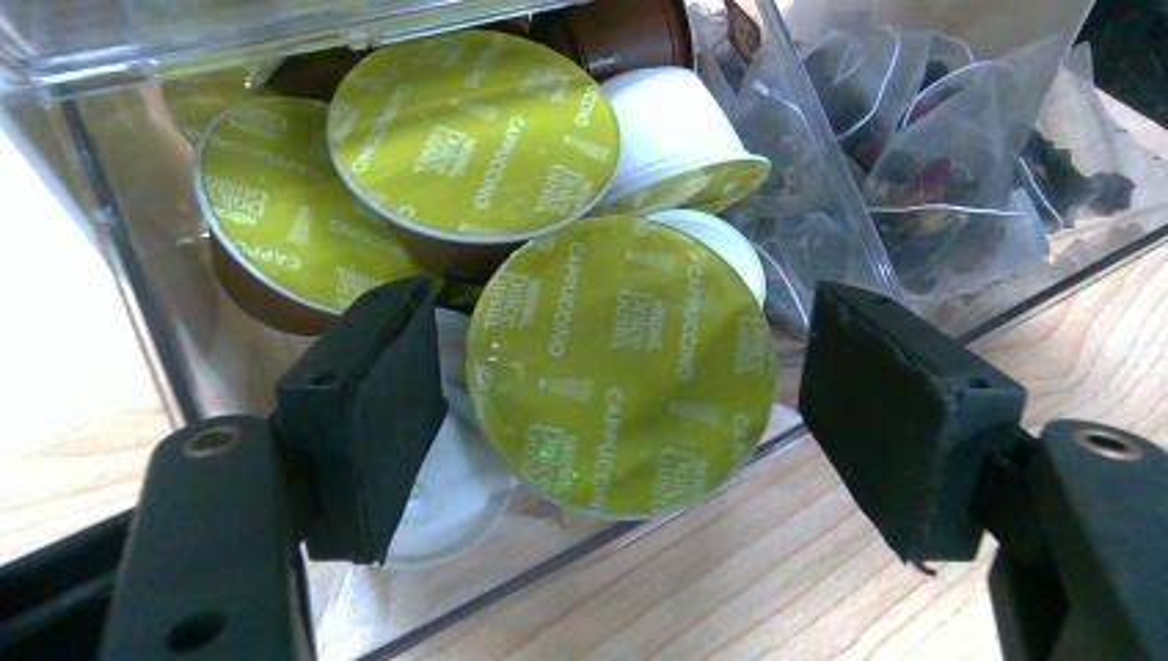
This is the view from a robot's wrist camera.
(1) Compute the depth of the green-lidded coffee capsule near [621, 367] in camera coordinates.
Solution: approx. 4.0 in
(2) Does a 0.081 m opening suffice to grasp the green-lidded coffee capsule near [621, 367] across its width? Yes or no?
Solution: yes
